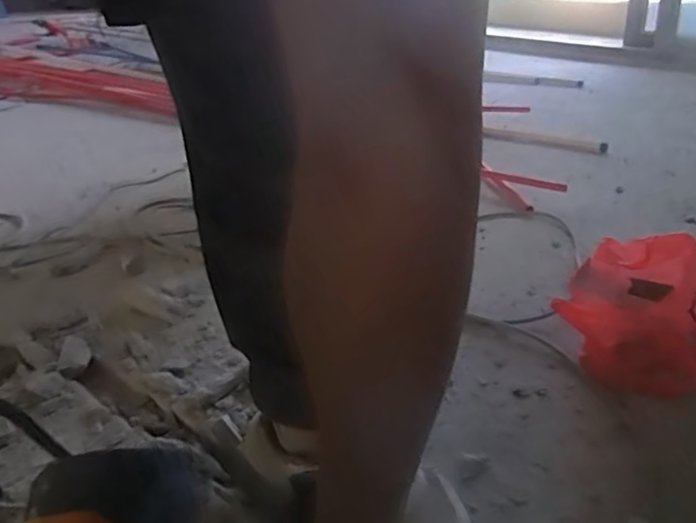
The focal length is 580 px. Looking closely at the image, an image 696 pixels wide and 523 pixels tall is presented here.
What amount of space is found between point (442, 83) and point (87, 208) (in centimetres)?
142.8

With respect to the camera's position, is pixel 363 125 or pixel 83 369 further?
pixel 83 369

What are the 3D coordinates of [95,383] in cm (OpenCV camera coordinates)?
(-35.6, 17.7, 92.8)

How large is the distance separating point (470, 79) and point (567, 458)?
58.4cm

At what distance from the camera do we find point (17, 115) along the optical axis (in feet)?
7.052

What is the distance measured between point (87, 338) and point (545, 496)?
743 millimetres

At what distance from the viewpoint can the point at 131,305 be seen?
108.6 centimetres

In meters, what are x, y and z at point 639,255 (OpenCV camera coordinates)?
(0.411, -0.009, 0.758)

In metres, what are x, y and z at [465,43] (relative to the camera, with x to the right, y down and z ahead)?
(0.047, -0.087, 0.225)

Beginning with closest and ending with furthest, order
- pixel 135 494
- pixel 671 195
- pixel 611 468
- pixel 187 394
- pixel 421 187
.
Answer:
1. pixel 421 187
2. pixel 135 494
3. pixel 611 468
4. pixel 187 394
5. pixel 671 195

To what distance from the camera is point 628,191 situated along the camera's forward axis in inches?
55.14

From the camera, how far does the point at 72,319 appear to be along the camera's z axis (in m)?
1.072

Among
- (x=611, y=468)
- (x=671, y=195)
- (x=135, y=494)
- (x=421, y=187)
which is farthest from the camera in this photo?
(x=671, y=195)

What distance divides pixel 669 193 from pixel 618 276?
70.6 centimetres

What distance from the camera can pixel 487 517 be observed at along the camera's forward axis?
62.2cm

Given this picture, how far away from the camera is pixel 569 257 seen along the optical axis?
1.112 metres

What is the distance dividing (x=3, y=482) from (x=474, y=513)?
558 millimetres

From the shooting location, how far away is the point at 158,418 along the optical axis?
2.813 ft

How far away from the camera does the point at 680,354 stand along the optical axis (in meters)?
0.738

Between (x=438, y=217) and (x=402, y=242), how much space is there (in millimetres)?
23

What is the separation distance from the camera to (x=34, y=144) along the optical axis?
6.752 feet

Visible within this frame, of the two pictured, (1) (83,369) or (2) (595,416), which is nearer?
(2) (595,416)

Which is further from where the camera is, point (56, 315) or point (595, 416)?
point (56, 315)
